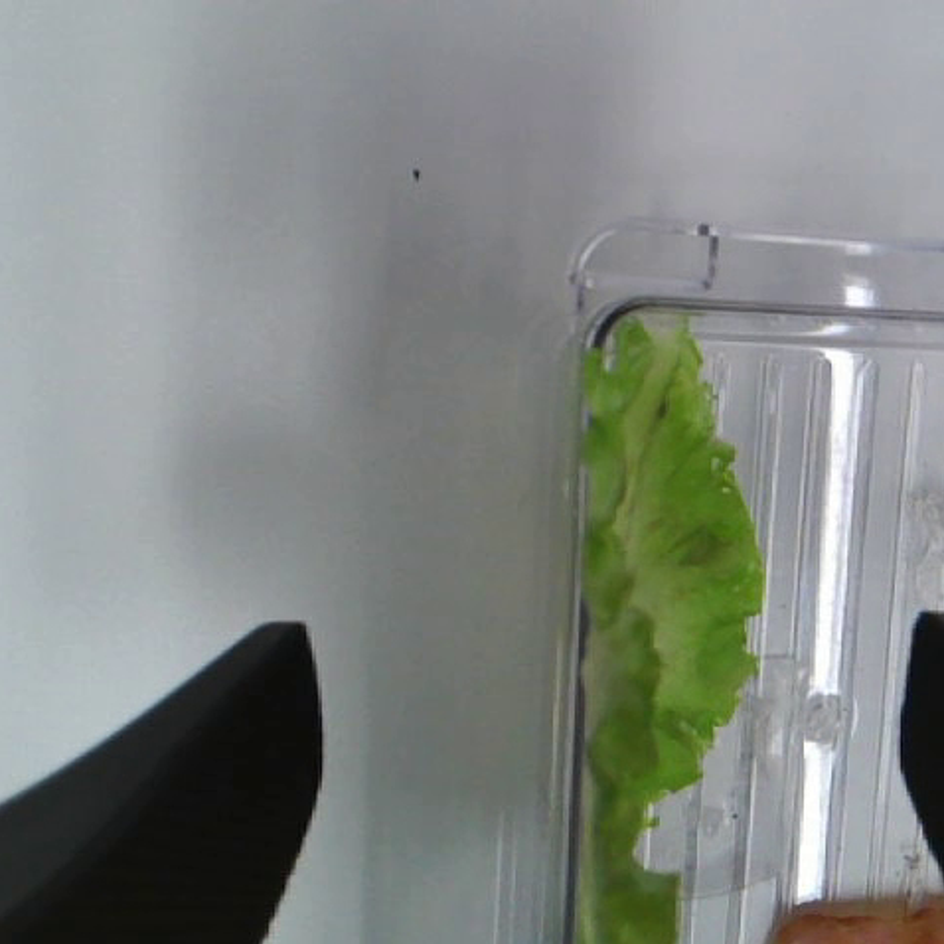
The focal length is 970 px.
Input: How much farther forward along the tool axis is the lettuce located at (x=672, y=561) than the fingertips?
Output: 6.1cm more.
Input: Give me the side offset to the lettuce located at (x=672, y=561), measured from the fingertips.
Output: For the lettuce located at (x=672, y=561): 1.3cm right.
